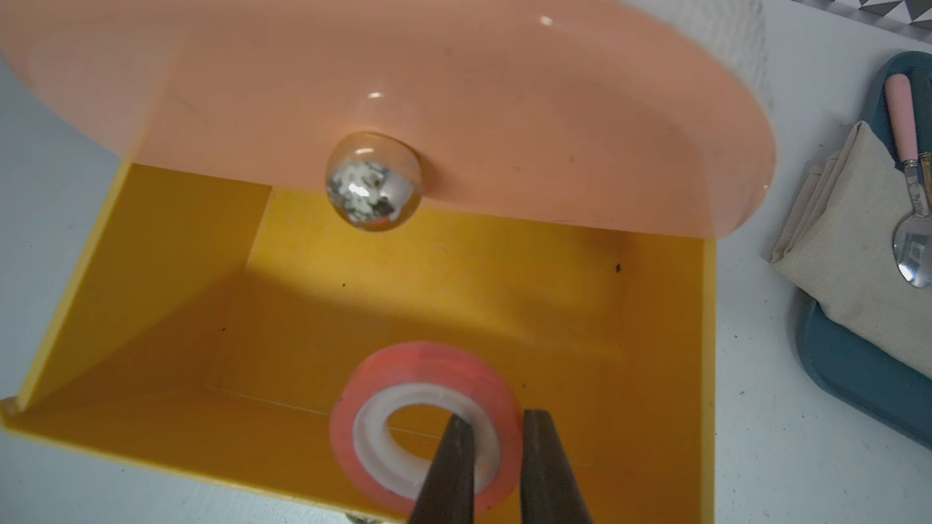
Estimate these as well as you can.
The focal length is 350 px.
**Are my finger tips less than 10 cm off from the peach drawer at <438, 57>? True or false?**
true

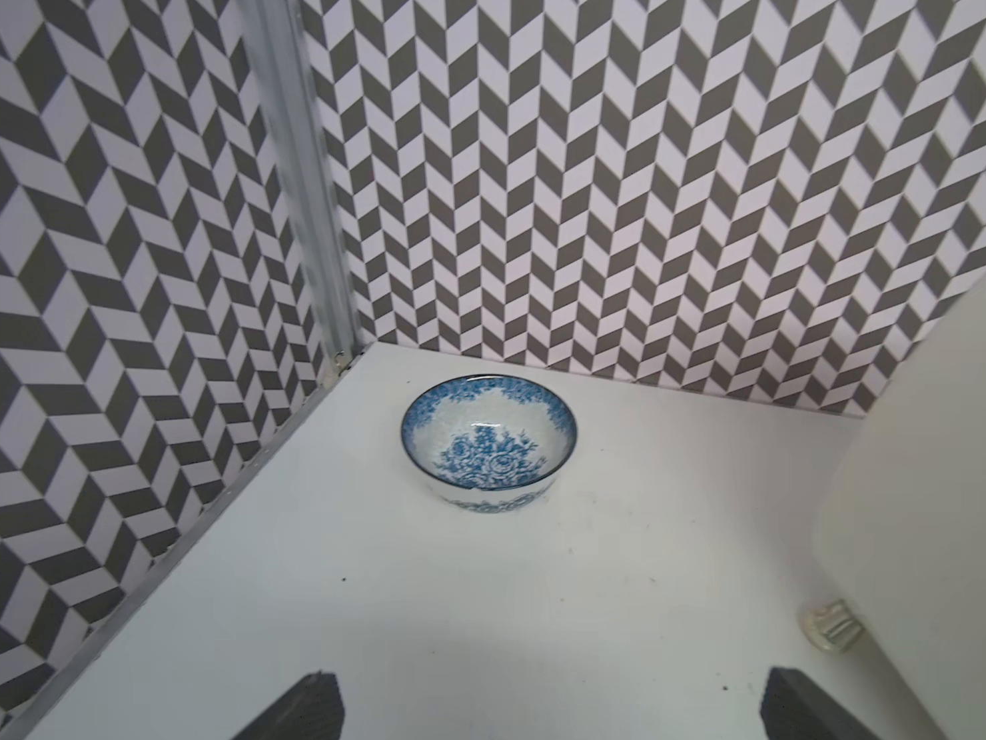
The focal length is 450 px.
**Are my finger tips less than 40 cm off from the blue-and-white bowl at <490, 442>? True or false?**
true

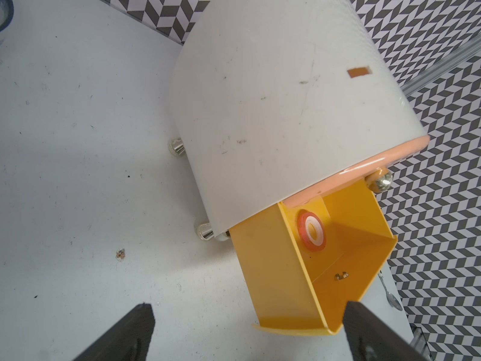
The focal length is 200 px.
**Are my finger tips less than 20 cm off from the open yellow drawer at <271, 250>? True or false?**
true

